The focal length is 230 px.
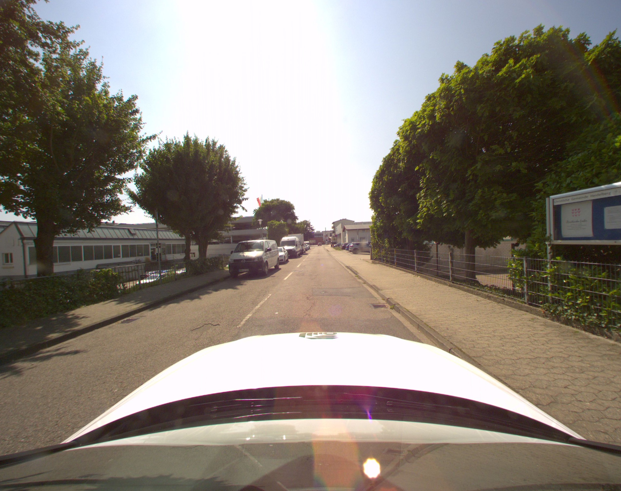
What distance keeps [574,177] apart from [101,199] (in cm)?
1287

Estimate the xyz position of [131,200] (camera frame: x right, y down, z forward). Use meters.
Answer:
(-9.24, -2.16, 11.72)

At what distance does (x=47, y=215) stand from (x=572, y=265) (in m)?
12.2

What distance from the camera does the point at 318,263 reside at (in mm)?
18490

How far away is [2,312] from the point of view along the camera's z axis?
501 centimetres

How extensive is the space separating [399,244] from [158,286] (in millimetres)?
12927

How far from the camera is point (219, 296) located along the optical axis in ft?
24.1

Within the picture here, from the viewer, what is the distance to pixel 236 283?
1016 cm

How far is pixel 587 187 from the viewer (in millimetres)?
3486

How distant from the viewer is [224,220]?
48.1 ft

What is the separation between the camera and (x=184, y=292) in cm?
826

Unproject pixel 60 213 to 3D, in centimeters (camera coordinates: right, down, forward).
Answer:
(-702, -83, 643)

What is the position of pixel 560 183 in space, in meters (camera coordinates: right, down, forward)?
(4.08, -1.00, 3.85)

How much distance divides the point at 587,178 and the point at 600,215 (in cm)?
61

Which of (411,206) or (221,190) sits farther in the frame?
(221,190)

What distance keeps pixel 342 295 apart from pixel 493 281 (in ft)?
12.2

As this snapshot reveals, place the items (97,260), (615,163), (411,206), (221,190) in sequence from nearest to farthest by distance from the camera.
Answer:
(615,163) < (411,206) < (221,190) < (97,260)

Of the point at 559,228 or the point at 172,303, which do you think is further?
the point at 172,303

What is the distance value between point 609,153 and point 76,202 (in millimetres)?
11836

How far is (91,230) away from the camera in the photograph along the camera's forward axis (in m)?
8.07

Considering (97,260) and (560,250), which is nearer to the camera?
(560,250)

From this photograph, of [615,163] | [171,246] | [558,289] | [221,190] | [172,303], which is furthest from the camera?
[171,246]

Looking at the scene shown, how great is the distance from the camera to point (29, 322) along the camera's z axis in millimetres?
5132
